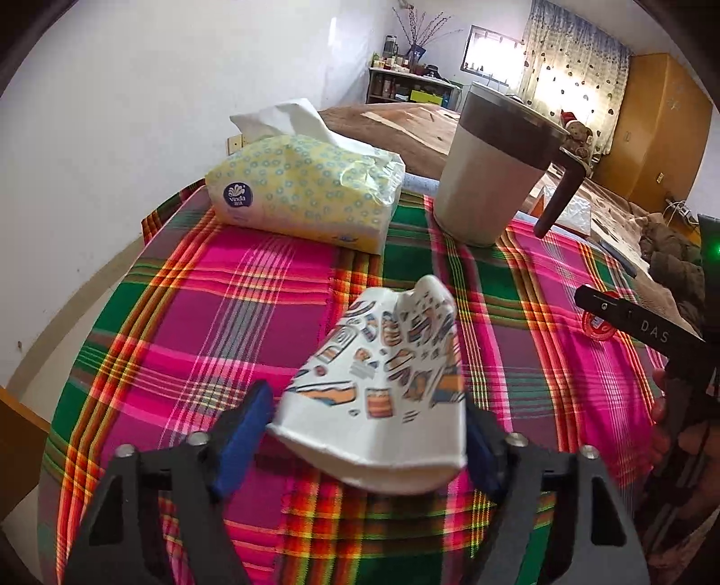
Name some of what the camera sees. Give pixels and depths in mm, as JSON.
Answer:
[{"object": "plaid tablecloth", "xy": [252, 288], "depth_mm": 156}, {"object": "tall brown-and-beige lidded mug", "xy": [491, 171], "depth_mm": 169}, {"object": "crumpled white paper cup", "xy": [383, 383], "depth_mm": 99}, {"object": "yellow tissue pack", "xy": [306, 194], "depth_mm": 160}]

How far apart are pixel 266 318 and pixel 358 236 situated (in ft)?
0.26

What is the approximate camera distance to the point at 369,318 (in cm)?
11.7

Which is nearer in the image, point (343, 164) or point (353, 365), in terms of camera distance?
point (353, 365)

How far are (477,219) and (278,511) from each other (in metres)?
0.24

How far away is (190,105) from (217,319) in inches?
43.32

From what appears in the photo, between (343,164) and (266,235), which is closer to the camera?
(343,164)

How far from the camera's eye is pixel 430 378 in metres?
0.09

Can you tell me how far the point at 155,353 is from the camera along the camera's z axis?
11.9 cm

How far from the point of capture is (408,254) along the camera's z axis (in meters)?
0.20

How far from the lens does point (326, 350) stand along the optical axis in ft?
0.35

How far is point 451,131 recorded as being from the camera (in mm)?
796

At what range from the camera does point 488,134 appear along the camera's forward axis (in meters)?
0.15

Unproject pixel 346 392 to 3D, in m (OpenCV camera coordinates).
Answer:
(-0.004, 0.029, 0.097)

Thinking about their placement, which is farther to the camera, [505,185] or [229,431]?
[505,185]

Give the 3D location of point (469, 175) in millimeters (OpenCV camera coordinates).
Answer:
(87, -105, 183)

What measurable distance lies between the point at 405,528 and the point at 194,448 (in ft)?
0.28

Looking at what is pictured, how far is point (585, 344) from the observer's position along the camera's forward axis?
0.17m
